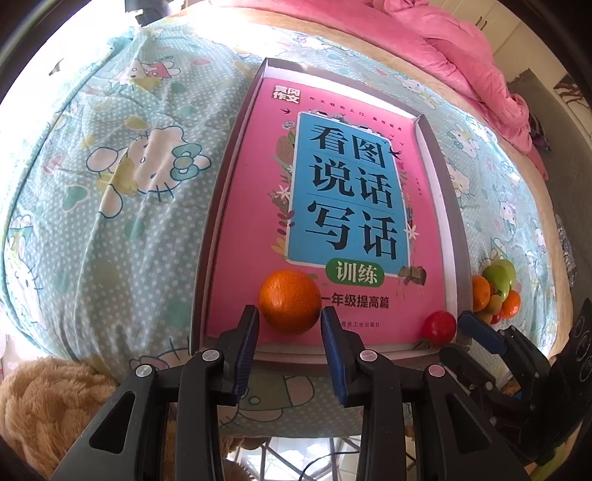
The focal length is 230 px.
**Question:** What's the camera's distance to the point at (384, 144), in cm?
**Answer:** That's 22.7 cm.

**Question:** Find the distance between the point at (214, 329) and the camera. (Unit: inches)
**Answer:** 5.3 in or so.

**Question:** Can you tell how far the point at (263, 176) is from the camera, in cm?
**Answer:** The point at (263, 176) sits about 17.5 cm away.

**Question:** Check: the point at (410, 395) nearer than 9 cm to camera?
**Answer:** Yes.

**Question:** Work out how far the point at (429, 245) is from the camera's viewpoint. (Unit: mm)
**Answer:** Around 200 mm.

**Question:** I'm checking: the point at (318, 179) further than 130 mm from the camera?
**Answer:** Yes.

